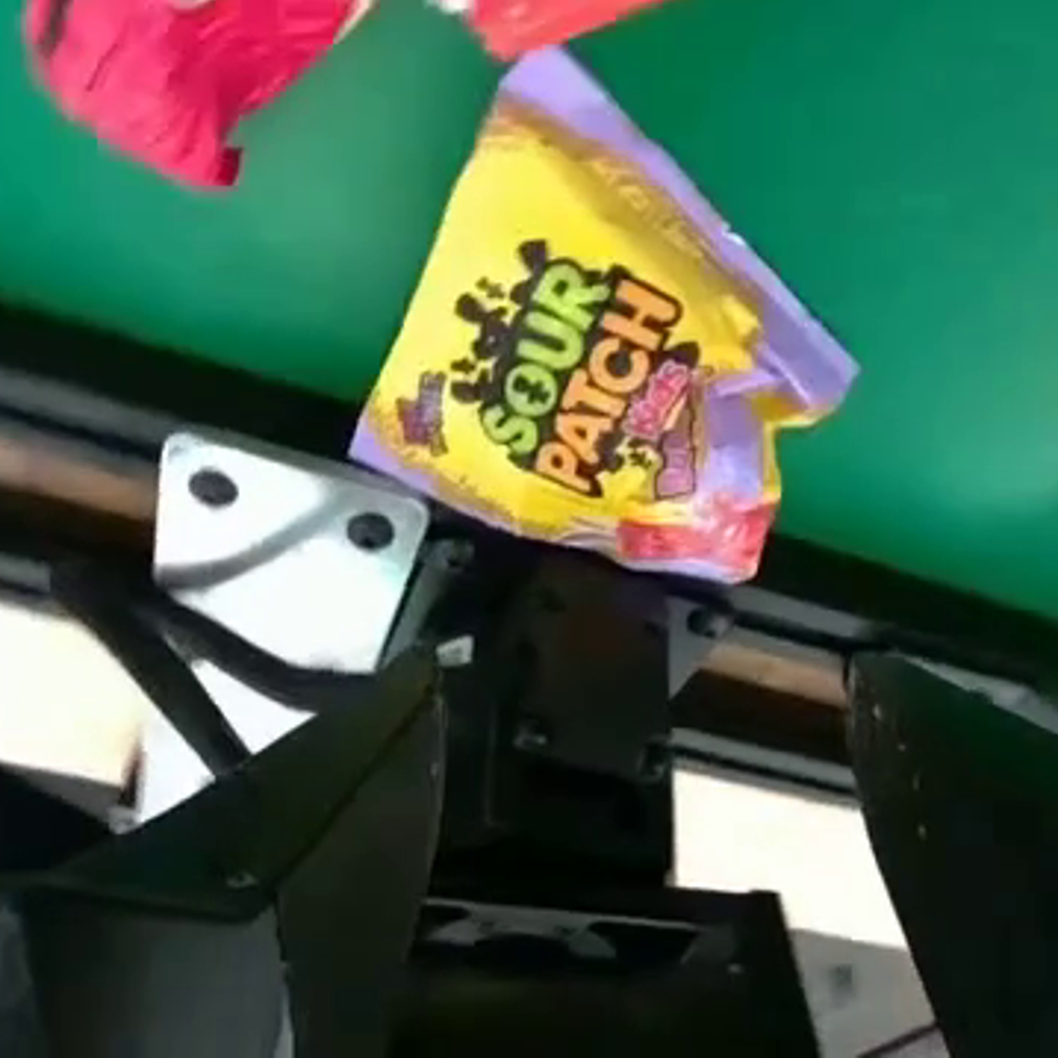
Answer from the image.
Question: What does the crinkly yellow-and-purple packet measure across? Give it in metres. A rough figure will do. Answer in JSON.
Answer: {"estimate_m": 0.07}

